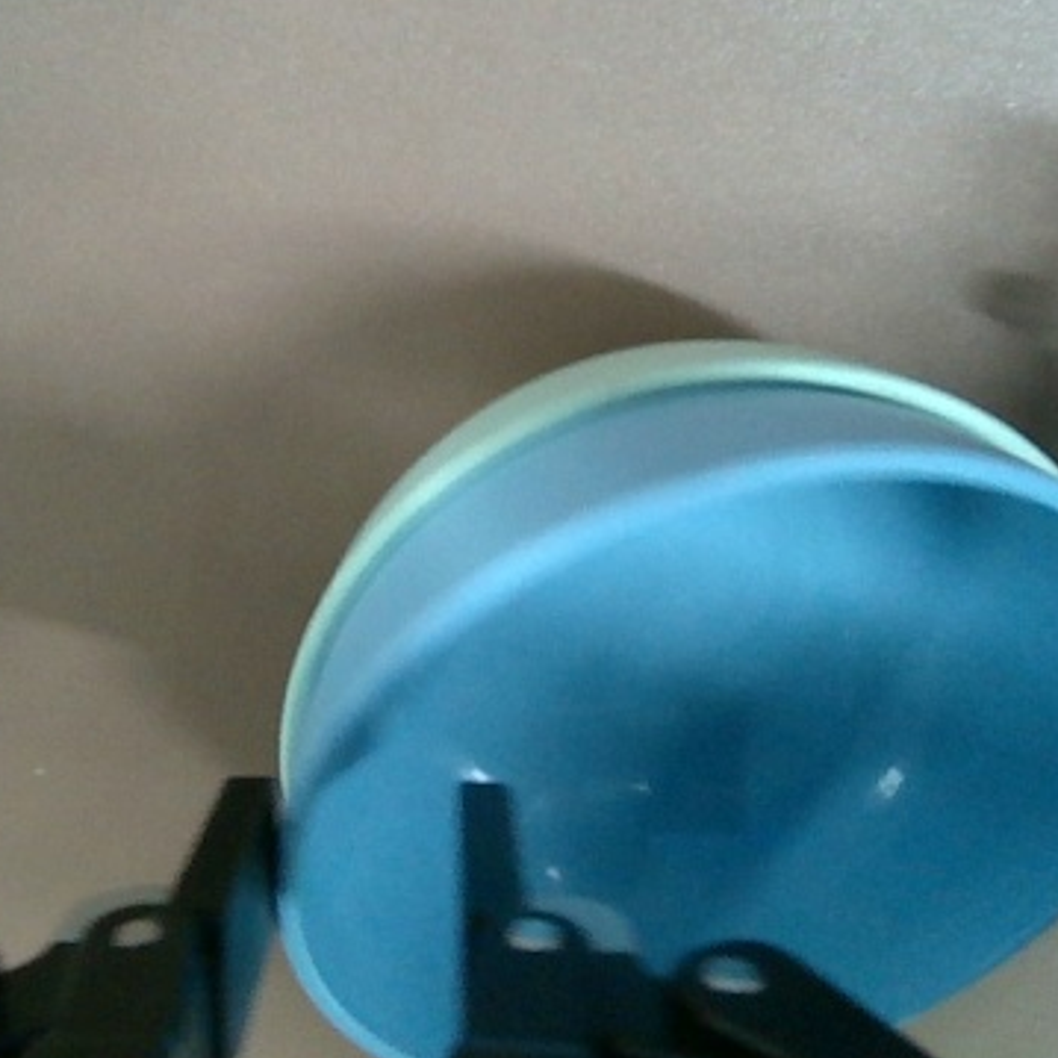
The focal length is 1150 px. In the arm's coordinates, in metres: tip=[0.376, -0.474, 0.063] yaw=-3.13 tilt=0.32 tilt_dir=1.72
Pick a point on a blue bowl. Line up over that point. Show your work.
Blue bowl: at (817, 679)
Going straight down, the gripper lands at: (365, 815)
Offset right in the picture ≈ 0.081 m
Offset up in the picture ≈ 0.003 m
Picture right, in the arm's axes = (cos(yaw), sin(yaw)) = (cos(-3.13), sin(-3.13)) = (-1.000, -0.012)
Picture up, in the arm's axes = (-sin(yaw), cos(yaw)) = (0.012, -1.000)
Move = offset right × picture right + offset up × picture up = 0.081 × (-1.000, -0.012) + 0.003 × (0.012, -1.000) = (-0.081, -0.004) m
Target = tip + move = (0.376, -0.474) + (-0.081, -0.004) = (0.295, -0.478) m
Length of the move = √((-0.081)² + (-0.004)²) = 0.081 m
Already lined up (within 0.02 m)? 0.081 ≥ 0.02, so no
